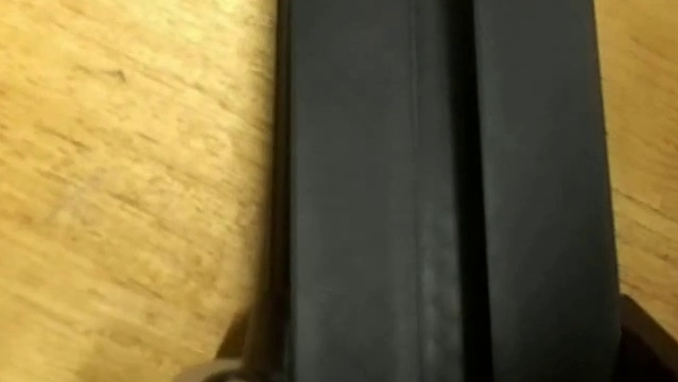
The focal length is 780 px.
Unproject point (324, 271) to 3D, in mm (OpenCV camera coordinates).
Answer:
(-3, 16, 149)

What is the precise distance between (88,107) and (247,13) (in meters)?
0.045

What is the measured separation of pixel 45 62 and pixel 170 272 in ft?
0.186

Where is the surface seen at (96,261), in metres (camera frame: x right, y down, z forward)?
(-0.055, 0.016, 0.174)

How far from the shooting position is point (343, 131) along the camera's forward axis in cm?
15.9

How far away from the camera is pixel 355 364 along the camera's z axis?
145 mm

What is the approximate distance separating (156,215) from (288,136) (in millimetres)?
41

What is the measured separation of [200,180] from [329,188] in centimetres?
4.1

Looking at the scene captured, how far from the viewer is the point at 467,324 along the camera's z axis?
0.159 meters

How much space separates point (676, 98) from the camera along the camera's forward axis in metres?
0.212

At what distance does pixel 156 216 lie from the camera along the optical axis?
0.178 metres

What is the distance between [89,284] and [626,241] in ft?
0.436

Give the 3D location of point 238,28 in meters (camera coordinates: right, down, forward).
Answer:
(-0.025, -0.039, 0.190)

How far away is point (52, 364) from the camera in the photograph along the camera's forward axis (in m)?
0.168

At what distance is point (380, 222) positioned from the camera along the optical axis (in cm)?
15.4

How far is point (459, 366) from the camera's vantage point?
0.157 m

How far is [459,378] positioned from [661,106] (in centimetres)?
10.0

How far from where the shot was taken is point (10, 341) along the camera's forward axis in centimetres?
16.7
